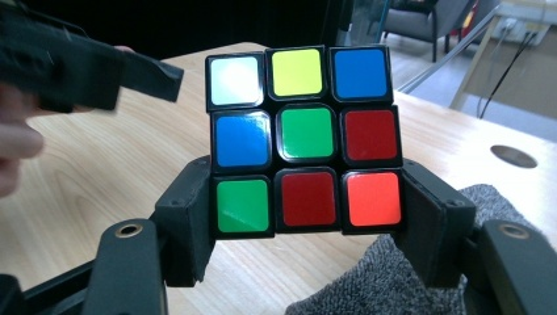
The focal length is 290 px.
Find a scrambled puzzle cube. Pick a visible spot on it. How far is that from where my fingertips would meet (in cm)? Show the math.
Where the fingertips would meet: at (300, 179), depth ≈ 11.2 cm
Scrambled puzzle cube: at (306, 154), depth ≈ 8.4 cm
Ahead = object depth − fingertip depth = 8.4 − 11.2 = -2.8 cm
Right of the fingertips ≈ 0.0 cm
Down from the fingertips ≈ -0.9 cm
Total distance = √(ahead² + right² + down²) = √((-2.8)² + 0.0² + (-0.9)²) = 2.9 cm
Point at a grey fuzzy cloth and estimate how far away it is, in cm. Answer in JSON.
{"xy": [380, 288], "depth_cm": 15.3}
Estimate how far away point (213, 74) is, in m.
0.089
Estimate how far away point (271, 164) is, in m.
0.084
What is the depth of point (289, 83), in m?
0.086
